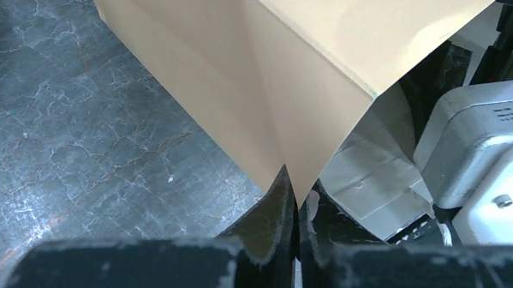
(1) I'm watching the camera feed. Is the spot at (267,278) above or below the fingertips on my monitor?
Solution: Below.
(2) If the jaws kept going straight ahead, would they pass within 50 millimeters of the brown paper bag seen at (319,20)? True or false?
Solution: False.
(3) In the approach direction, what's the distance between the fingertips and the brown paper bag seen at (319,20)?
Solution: Roughly 0.6 centimeters.
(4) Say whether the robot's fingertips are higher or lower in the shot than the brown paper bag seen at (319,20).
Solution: Lower.
